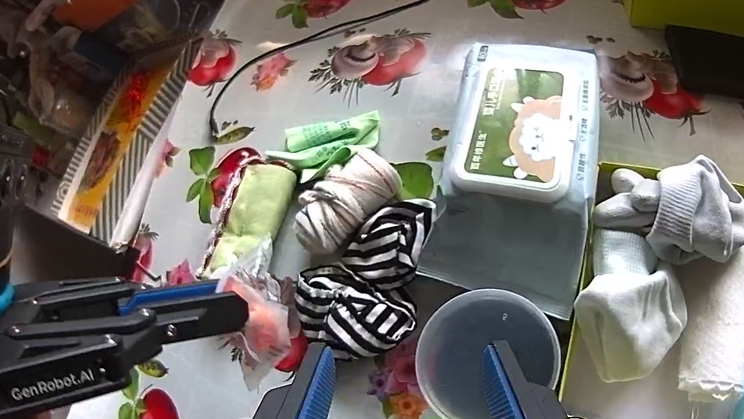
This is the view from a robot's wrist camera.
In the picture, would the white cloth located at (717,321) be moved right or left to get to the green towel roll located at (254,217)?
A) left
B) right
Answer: A)
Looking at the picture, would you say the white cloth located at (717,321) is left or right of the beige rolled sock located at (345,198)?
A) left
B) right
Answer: B)
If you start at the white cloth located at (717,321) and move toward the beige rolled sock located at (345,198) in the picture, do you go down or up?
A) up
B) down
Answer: A)
